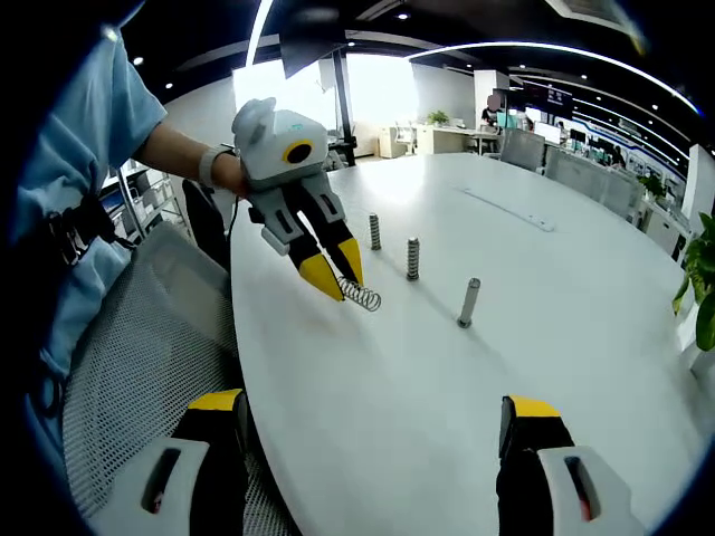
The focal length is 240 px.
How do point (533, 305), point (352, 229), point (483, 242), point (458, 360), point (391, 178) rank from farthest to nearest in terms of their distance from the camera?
1. point (391, 178)
2. point (352, 229)
3. point (483, 242)
4. point (533, 305)
5. point (458, 360)

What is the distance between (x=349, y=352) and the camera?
0.23m

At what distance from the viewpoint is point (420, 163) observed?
0.83 metres

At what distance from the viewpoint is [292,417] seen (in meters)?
0.18

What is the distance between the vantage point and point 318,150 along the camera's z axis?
181 mm

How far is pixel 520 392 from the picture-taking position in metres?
0.17

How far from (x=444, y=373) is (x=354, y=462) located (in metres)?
0.11

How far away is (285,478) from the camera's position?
0.13 meters

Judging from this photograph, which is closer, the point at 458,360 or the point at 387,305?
the point at 458,360

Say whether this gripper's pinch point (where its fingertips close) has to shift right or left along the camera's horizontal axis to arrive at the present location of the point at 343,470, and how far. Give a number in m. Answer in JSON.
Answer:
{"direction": "left", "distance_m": 0.023}

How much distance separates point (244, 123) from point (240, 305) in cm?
23.9

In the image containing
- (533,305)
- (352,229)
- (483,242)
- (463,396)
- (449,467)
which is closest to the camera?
(449,467)

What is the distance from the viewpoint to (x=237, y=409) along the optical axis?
0.363ft

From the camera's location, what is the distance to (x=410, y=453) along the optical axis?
147 mm

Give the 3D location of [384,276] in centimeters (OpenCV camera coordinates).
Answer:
(2.3, -1.0, 31.5)

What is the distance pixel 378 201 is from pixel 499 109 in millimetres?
3861

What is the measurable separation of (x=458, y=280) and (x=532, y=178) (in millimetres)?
793

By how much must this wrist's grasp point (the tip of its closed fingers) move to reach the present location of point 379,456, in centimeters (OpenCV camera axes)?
(0.5, 7.2, 2.3)

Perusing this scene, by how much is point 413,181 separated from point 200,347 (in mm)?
650

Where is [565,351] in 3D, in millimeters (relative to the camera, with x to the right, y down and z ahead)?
(221, 75, 188)

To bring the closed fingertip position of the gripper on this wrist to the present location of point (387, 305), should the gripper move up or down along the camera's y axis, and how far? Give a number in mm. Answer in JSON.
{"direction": "up", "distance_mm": 37}

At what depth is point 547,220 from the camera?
0.42 m

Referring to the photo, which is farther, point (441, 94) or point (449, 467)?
point (441, 94)

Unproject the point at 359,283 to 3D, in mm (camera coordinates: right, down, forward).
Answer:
(-8, -1, 216)

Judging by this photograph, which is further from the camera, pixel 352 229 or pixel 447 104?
pixel 447 104

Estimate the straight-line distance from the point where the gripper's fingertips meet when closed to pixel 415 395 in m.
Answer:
0.08

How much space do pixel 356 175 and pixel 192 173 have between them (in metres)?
0.59
